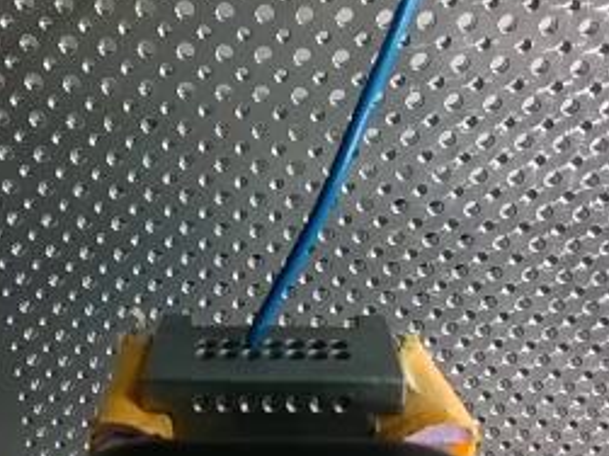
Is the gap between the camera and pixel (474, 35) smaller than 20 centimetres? No
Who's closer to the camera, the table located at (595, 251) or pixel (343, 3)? Pixel (343, 3)
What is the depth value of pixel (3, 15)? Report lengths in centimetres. ~36.6 centimetres
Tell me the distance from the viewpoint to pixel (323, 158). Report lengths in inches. ~15.9 inches
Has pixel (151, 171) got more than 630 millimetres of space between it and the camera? No
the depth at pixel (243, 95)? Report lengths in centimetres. ~38.7 centimetres
